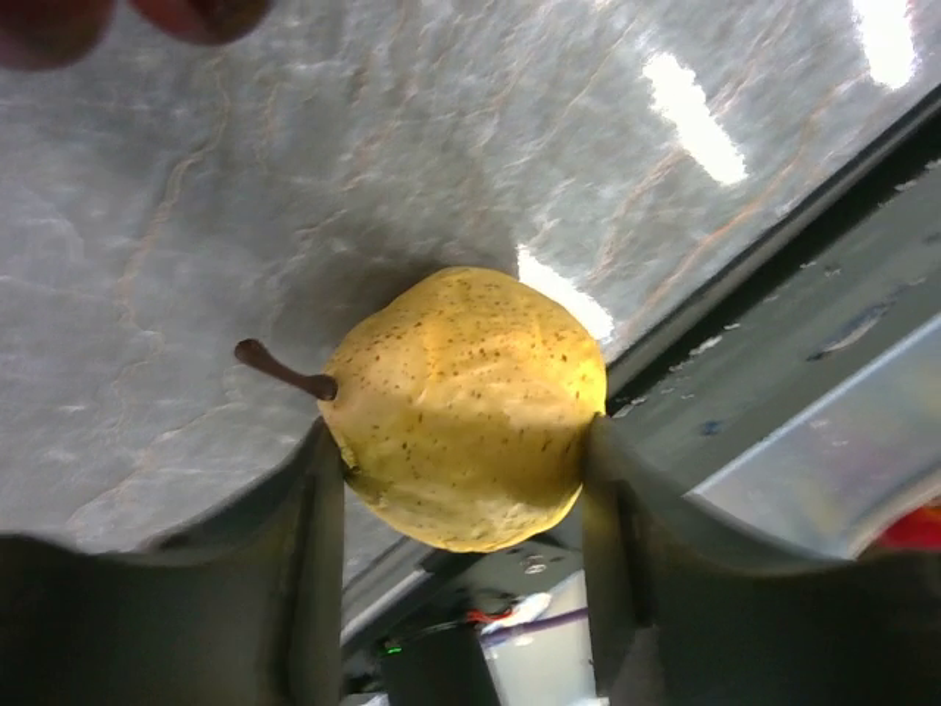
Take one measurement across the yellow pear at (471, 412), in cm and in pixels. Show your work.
Real size ≈ 6.5 cm
Opposite edges: (382, 309), (563, 518)
Size in the image = √((563 − 382)² + (518 − 309)²) = 276 px
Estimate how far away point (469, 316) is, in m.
0.127
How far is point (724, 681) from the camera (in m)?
0.061
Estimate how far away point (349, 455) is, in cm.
12.2
